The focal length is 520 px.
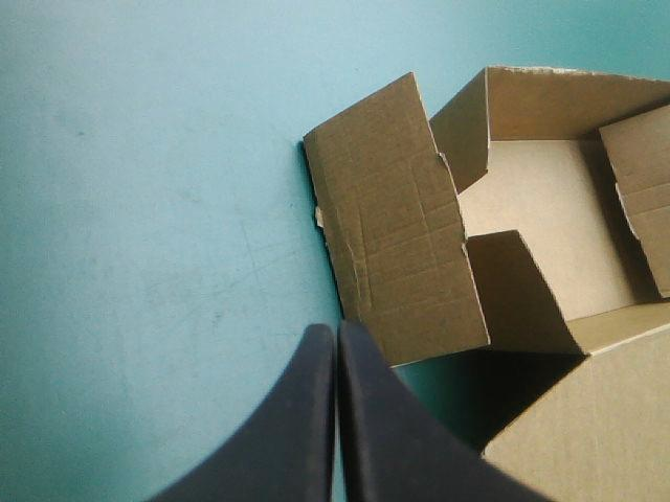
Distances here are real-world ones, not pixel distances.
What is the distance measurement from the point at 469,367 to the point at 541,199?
193 mm

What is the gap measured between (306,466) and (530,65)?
1.988 feet

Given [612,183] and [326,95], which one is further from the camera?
[612,183]

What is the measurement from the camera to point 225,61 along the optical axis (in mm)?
400

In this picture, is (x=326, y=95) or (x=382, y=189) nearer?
(x=382, y=189)

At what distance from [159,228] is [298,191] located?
10.6 centimetres

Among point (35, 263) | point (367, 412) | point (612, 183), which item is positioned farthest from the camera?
point (612, 183)

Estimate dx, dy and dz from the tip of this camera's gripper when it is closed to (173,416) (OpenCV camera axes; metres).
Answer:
(-0.090, 0.077, 0.174)

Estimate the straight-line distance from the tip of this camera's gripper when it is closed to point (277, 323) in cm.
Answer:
22.7

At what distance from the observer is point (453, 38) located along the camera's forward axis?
540 millimetres

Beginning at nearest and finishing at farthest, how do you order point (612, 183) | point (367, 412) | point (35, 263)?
point (367, 412) → point (35, 263) → point (612, 183)

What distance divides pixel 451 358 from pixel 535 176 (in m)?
0.215

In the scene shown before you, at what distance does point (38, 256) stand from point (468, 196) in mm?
331

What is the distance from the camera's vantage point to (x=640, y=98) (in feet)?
1.547

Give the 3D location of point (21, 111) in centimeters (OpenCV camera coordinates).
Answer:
(-18.8, -7.0, 31.8)

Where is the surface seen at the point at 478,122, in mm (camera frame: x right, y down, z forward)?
(102, -71, 359)

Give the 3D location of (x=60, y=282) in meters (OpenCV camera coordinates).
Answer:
(-0.152, 0.032, 0.293)

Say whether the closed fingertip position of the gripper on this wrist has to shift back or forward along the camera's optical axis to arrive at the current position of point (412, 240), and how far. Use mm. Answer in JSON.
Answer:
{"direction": "forward", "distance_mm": 199}

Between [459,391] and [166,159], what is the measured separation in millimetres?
268

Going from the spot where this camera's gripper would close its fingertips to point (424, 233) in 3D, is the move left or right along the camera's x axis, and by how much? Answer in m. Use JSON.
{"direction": "right", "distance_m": 0.055}

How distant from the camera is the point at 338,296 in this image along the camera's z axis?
37.0cm

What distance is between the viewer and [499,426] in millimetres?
390

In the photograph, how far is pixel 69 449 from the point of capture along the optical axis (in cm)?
26.7

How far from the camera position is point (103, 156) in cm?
33.1

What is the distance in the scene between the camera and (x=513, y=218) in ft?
1.548

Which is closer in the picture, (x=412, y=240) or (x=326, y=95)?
(x=412, y=240)

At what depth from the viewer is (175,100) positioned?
1.207 feet
